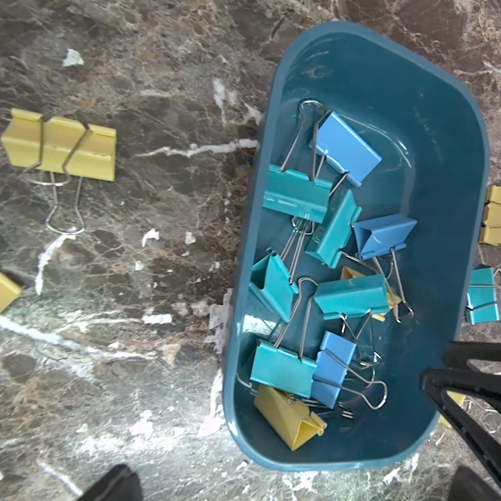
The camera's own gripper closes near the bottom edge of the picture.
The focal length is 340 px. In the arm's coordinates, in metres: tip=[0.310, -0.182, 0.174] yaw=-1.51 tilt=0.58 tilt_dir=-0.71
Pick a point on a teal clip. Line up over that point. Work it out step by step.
Teal clip: pixel (348, 298)
Going straight down, the gripper lands at: (216, 380)
Gap right in the image ~ 0.103 m
Gap up in the image ~ 0.035 m
Image right, in the arm's axes = (cos(yaw), sin(yaw)) = (cos(-1.51), sin(-1.51)) = (0.061, -0.998)
Image up, in the arm's axes = (-sin(yaw), cos(yaw)) = (0.998, 0.061)
Move = gap right * image right + gap up * image up = 0.103 * (0.061, -0.998) + 0.035 * (0.998, 0.061) = (0.041, -0.101) m
Goal = tip + move = (0.310, -0.182) + (0.041, -0.101) = (0.351, -0.283) m
Distance to move = sqrt(0.041**2 + (-0.101)**2) = 0.109 m
Lined up to begin with (within 0.02 m)? 0.109 >= 0.02, so no
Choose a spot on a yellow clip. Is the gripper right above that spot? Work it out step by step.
Yellow clip: pixel (289, 416)
Going straight down, the gripper lands at: (216, 380)
Gap right in the image ~ 0.050 m
Gap up in the image ~ -0.034 m
Image right, in the arm's axes = (cos(yaw), sin(yaw)) = (cos(-1.51), sin(-1.51)) = (0.061, -0.998)
Image up, in the arm's axes = (-sin(yaw), cos(yaw)) = (0.998, 0.061)
Move = gap right * image right + gap up * image up = 0.050 * (0.061, -0.998) + (-0.034) * (0.998, 0.061) = (-0.031, -0.052) m
Goal = tip + move = (0.310, -0.182) + (-0.031, -0.052) = (0.279, -0.234) m
Distance to move = sqrt((-0.031)**2 + (-0.052)**2) = 0.061 m
Lined up (within 0.02 m)? 0.061 >= 0.02, so no
